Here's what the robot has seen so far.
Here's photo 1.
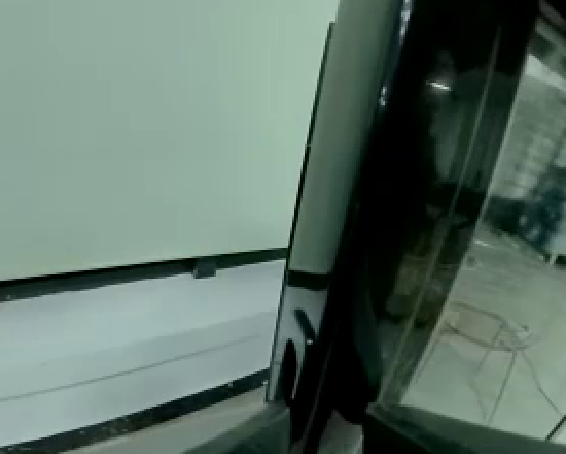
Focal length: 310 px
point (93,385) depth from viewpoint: 74.4 centimetres
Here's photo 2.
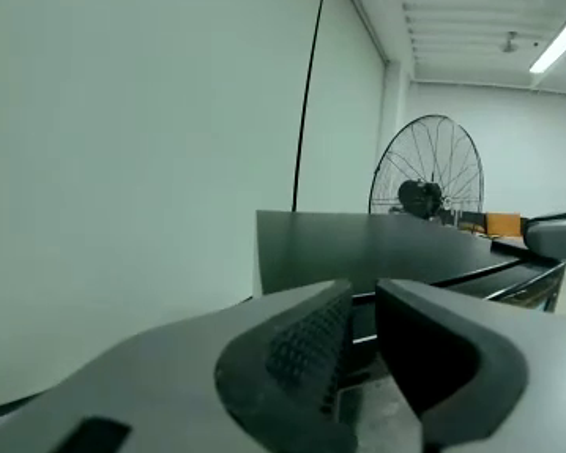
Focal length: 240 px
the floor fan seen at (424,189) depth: 91.6 centimetres
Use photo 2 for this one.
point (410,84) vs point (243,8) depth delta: 213.6 centimetres
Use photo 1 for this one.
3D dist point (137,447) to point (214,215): 78.9 centimetres
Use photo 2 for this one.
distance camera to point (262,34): 83.6 centimetres
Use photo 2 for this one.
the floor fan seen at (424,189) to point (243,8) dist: 109.5 centimetres
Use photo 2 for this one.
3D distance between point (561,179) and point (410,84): 277.4 centimetres
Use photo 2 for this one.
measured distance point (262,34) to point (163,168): 68.6 centimetres
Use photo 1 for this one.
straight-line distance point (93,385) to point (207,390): 38.1 centimetres
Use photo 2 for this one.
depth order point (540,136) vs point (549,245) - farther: Point (540,136)
